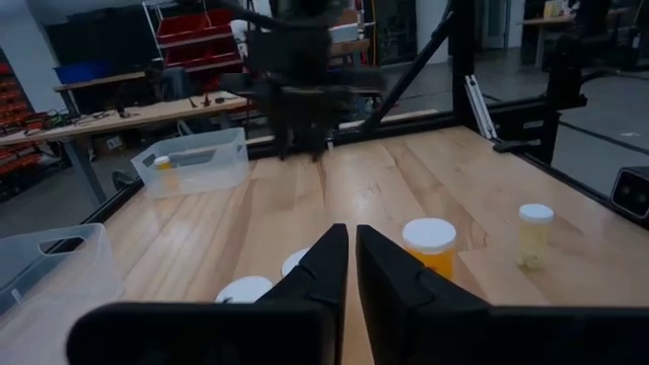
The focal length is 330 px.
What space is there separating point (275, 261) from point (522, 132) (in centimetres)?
66.5

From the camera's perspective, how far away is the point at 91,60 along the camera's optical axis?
149.03 inches

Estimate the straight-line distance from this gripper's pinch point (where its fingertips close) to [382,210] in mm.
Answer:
360

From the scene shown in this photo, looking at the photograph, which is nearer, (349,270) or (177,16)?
(349,270)

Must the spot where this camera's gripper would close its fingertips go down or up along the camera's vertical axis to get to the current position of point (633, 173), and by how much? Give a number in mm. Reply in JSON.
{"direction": "up", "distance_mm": 32}

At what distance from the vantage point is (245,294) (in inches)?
9.78

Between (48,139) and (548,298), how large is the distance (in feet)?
8.714

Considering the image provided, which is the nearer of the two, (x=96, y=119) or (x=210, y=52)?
(x=96, y=119)

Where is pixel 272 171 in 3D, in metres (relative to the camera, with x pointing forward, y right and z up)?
(0.661, -0.110, 0.028)

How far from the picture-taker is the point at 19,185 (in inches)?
137.82

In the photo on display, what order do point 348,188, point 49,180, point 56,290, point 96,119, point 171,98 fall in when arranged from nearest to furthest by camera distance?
1. point 56,290
2. point 348,188
3. point 96,119
4. point 171,98
5. point 49,180

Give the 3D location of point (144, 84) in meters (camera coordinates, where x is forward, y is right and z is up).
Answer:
(2.778, -1.558, 0.862)

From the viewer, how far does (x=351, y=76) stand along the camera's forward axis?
1.043ft

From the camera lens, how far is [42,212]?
2811 millimetres

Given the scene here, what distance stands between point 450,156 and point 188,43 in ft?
11.186

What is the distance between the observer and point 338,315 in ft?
0.201

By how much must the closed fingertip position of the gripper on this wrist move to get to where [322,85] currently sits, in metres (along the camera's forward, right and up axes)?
(0.211, -0.014, 0.117)

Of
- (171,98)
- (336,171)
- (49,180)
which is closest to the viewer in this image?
(336,171)

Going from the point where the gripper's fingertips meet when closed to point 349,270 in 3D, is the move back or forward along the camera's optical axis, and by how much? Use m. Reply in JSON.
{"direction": "forward", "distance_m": 0.246}

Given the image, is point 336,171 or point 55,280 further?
point 336,171

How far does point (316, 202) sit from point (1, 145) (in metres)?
2.542

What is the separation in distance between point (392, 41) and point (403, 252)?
16.743 feet

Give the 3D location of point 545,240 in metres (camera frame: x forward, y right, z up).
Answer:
(0.308, 0.206, -0.052)

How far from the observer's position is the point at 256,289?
0.828ft

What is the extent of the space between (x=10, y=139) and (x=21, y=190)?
197.6 cm

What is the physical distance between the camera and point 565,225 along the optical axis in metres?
0.370

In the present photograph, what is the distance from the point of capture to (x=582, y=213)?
0.386m
